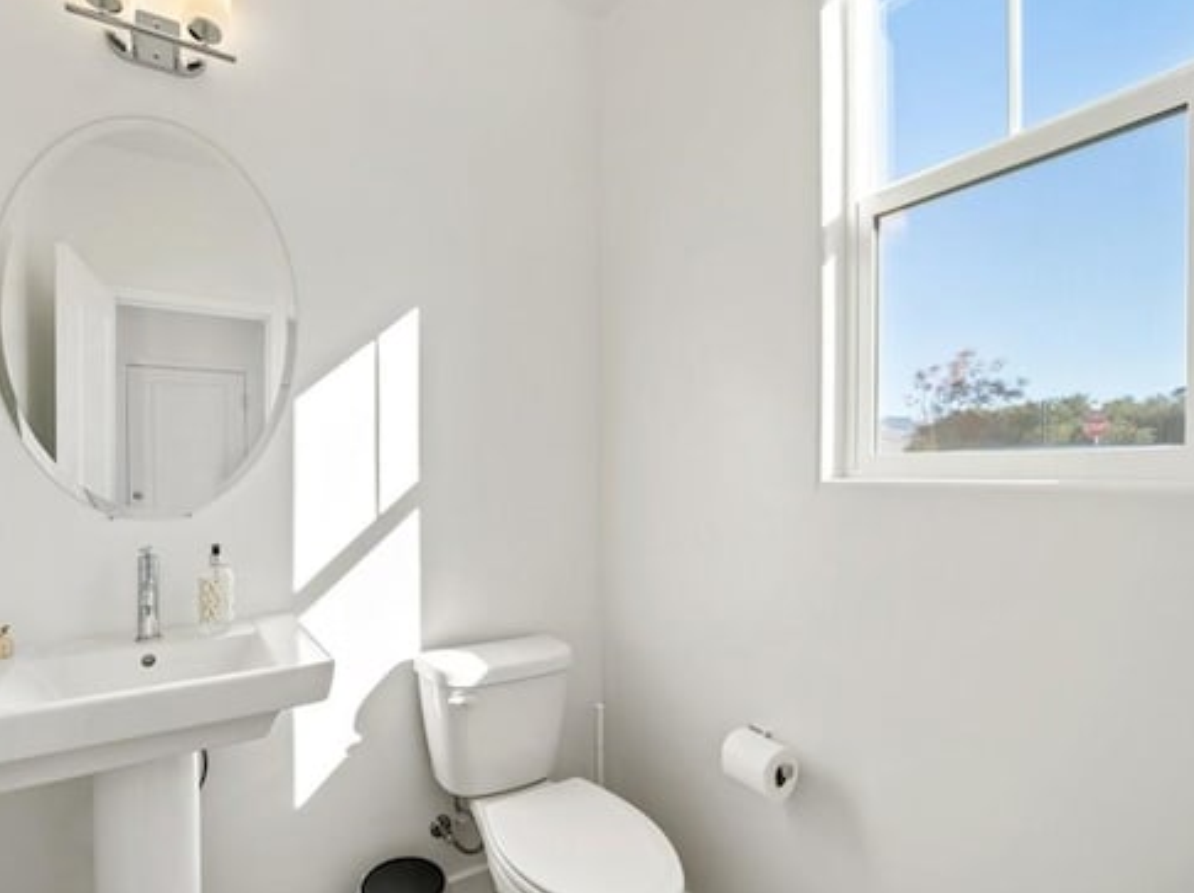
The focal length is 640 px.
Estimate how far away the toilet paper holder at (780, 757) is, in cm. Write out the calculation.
Edge pixels: (754, 724), (781, 788)
Actual span ≈ 15.1 cm
Span in the image = √((781 - 754)² + (788 - 724)²) = 69 px
Distance = focal length · actual span / span in the image = 640 · 15.1 / 69 = 140.1 cm
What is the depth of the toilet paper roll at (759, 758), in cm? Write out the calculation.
Edge pixels: (722, 742), (797, 780)
Actual span ≈ 18.3 cm
Span in the image = √((797 - 722)² + (780 - 742)²) = 84 px
Distance = focal length · actual span / span in the image = 640 · 18.3 / 84 = 139.4 cm
